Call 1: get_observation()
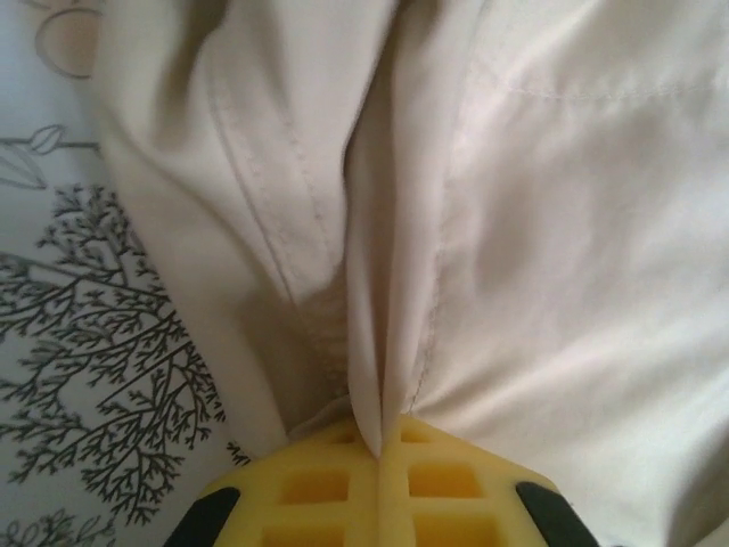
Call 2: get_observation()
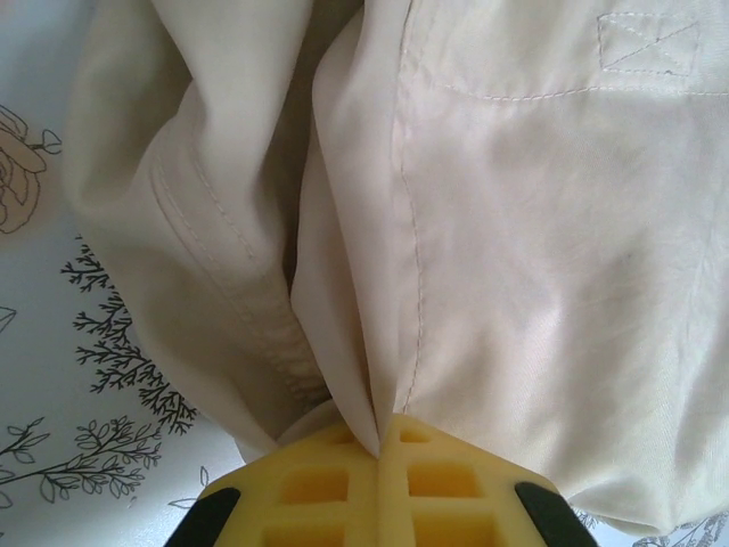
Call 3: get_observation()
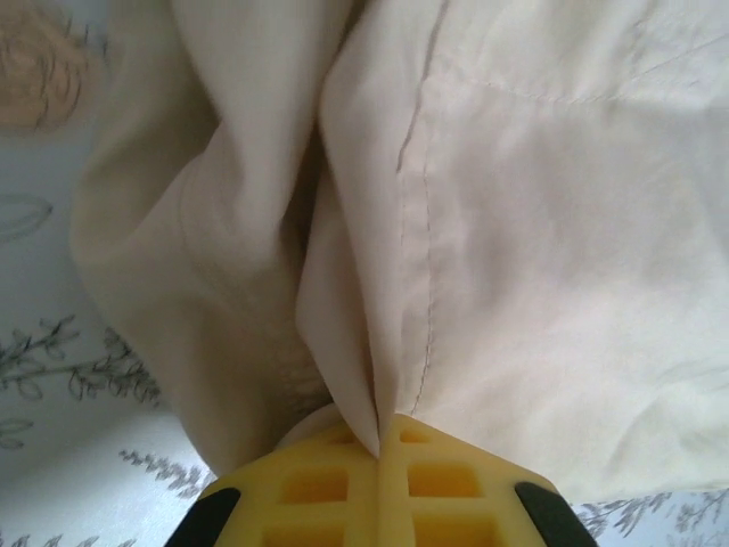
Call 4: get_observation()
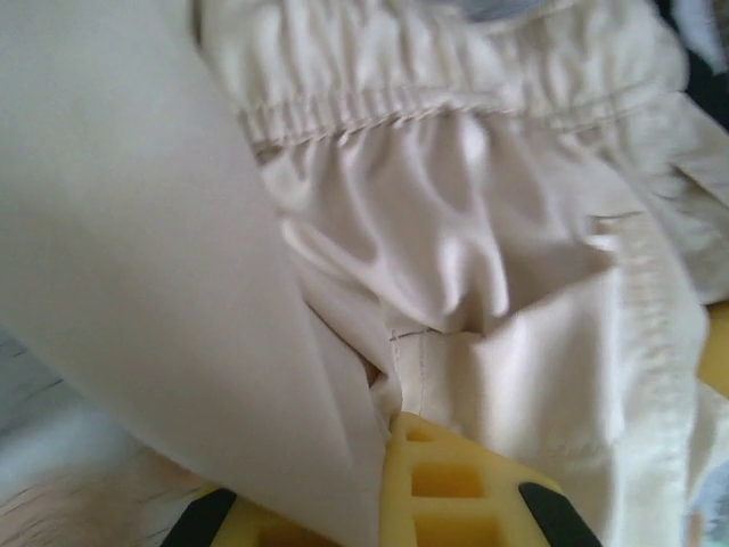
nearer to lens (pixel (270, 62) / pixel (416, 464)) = pixel (416, 464)
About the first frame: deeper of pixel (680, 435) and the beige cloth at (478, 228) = pixel (680, 435)
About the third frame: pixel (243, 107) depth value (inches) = 3.2
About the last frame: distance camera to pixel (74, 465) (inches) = 4.6
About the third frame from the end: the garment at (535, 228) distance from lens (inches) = 4.1
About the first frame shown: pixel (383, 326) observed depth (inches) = 3.3
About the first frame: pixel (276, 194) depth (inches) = 3.1
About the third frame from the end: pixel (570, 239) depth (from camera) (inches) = 4.2
